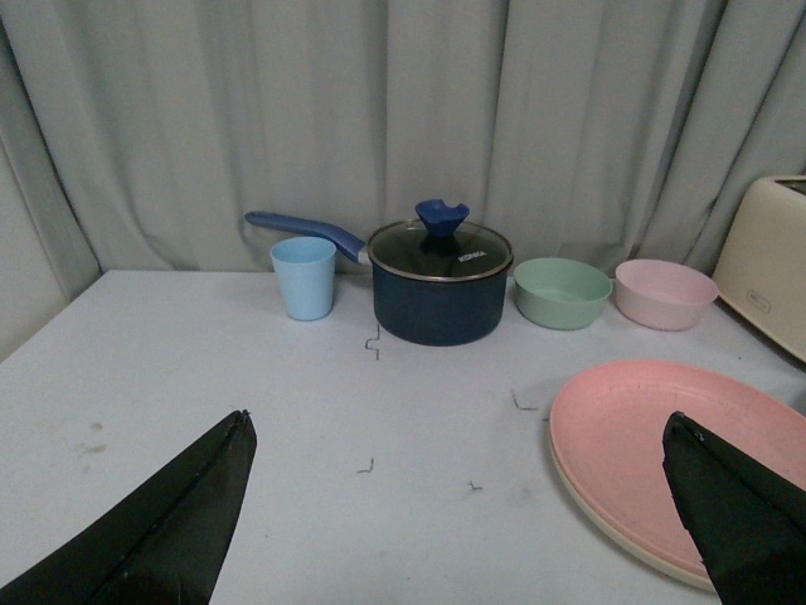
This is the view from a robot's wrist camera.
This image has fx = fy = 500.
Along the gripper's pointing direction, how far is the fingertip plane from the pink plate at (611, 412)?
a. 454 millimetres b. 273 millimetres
b
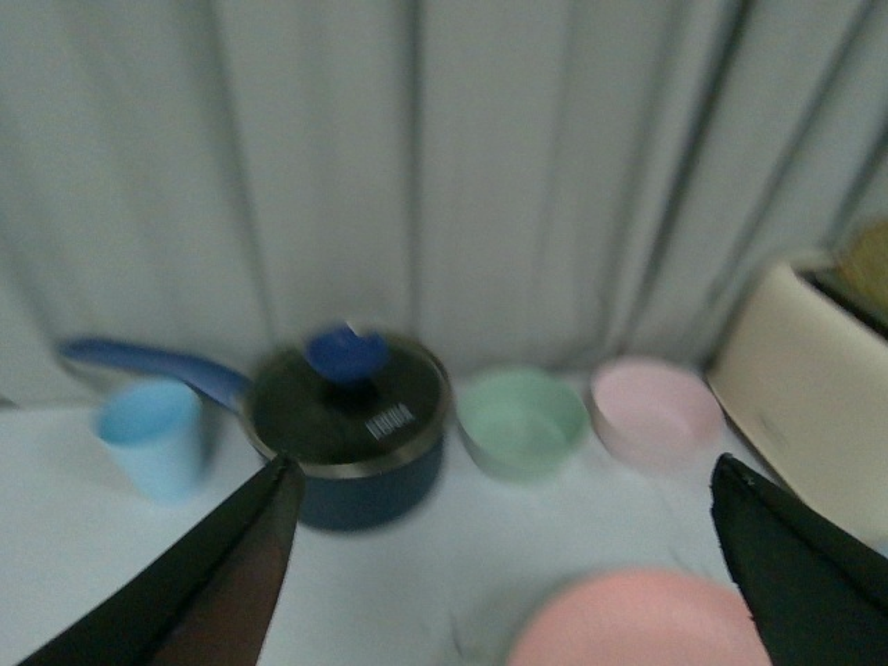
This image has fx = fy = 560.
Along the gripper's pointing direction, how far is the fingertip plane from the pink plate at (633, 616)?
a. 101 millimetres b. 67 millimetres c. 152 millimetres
c
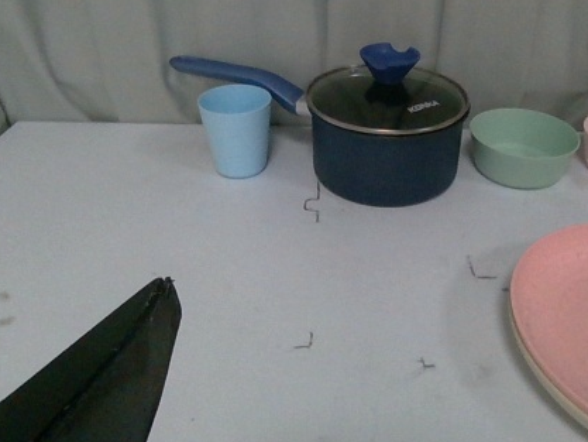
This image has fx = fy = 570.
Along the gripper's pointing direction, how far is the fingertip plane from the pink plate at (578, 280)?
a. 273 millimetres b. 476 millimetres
a
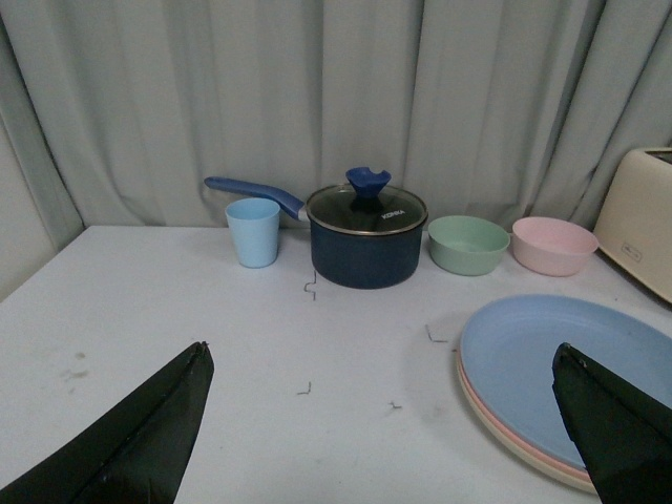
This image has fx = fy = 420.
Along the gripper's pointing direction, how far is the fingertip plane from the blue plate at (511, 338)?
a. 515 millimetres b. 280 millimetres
b
